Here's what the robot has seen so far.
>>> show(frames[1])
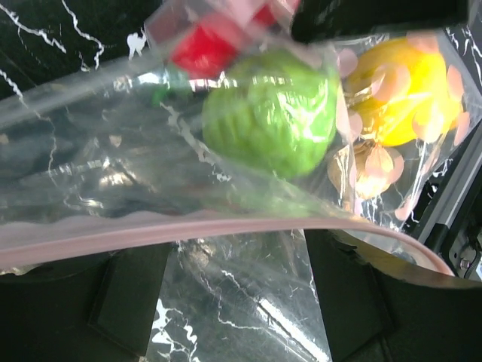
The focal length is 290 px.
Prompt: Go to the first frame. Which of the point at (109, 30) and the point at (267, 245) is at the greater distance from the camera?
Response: The point at (267, 245).

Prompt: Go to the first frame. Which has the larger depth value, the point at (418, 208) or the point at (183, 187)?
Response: The point at (418, 208).

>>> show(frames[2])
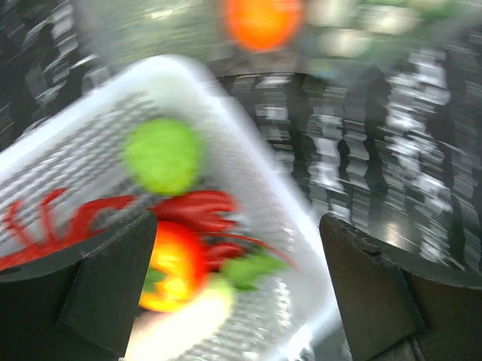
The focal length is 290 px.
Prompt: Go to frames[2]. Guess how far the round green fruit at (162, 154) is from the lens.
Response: Approx. 26.2 cm.

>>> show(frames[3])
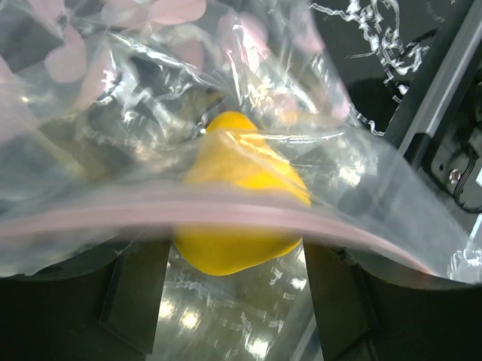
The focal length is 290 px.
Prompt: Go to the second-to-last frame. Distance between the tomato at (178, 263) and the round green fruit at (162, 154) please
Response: Approx. 9.5 cm.

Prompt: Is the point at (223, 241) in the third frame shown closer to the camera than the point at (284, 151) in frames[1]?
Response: Yep.

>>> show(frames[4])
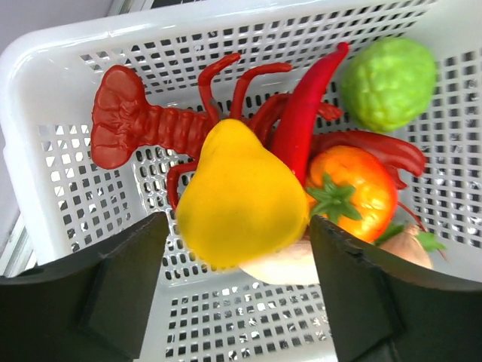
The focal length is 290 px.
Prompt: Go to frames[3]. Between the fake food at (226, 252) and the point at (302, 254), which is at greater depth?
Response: The point at (302, 254).

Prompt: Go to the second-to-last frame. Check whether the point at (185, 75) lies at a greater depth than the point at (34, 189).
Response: Yep.

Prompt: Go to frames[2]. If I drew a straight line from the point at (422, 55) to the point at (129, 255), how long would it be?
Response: Approx. 41.4 cm.

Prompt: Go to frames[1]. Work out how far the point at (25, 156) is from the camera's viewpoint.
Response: Approx. 14.0 cm.

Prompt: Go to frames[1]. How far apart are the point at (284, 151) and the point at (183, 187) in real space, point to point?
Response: Approx. 6.7 cm.

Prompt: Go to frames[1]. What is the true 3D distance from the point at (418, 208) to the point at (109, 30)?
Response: Approx. 31.9 cm.

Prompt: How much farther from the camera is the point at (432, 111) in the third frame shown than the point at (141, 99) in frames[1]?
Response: 11.4 cm.

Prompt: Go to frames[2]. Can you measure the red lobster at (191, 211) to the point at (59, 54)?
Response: Approx. 24.6 cm.

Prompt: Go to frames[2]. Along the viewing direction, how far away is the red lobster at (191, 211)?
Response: Approx. 29.0 cm.

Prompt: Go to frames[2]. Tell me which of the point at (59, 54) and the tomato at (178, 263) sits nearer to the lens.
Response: The tomato at (178, 263).

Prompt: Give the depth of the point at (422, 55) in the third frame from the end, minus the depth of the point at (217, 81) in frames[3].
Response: 18.1 cm.

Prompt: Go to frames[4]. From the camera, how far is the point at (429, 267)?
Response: Approx. 24.8 cm.

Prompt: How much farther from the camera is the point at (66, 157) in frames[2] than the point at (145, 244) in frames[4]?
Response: 15.0 cm.

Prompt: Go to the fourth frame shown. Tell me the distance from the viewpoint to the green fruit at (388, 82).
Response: Approx. 21.9 cm.

